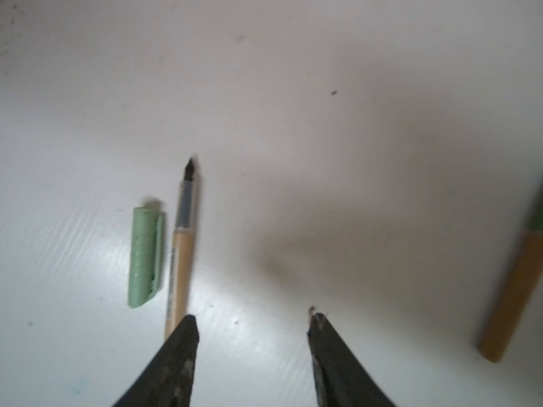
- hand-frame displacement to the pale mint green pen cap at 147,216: Left 2.5 in / up 0.6 in / forward 2.3 in
